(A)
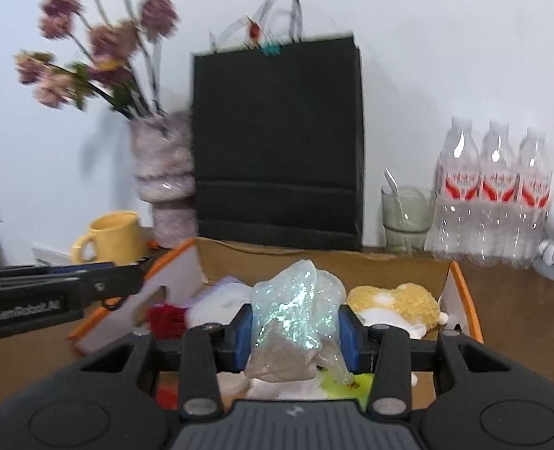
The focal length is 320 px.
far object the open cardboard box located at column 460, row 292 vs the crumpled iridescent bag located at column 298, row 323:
the open cardboard box
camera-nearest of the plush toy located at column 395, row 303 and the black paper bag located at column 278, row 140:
the plush toy
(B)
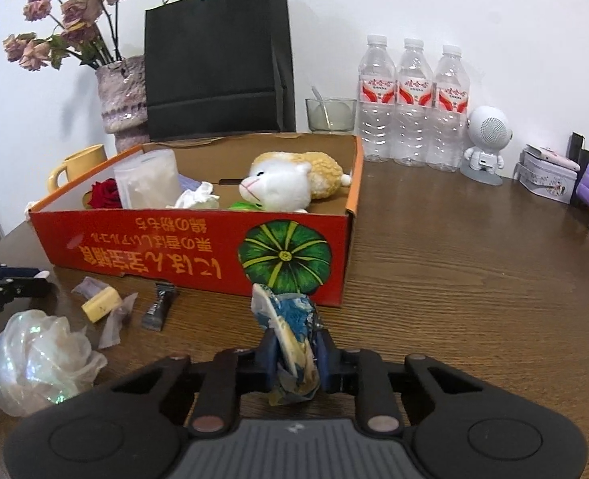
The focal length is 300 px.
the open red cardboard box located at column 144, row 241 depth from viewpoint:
0.205 m
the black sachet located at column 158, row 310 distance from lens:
0.196 m
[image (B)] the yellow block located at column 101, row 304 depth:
0.193 m
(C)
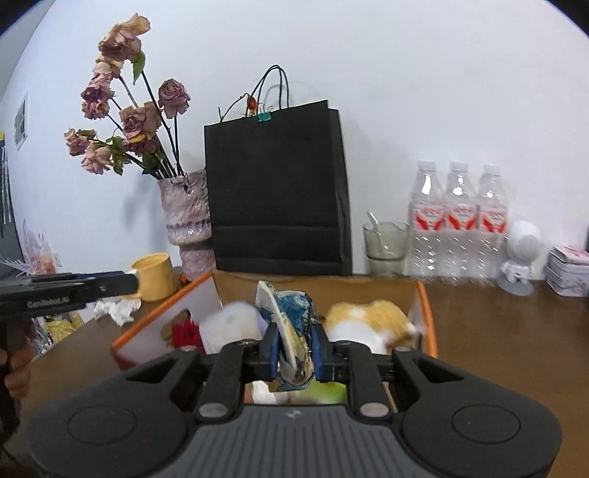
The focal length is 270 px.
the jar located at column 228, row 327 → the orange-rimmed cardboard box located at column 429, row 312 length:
0.214 m
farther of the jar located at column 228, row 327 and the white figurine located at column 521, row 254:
the white figurine
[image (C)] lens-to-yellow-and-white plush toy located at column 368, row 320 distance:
0.300 m
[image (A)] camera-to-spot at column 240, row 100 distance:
0.436 m
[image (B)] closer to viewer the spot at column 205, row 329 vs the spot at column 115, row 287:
the spot at column 205, row 329
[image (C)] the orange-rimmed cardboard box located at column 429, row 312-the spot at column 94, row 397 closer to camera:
the spot at column 94, row 397
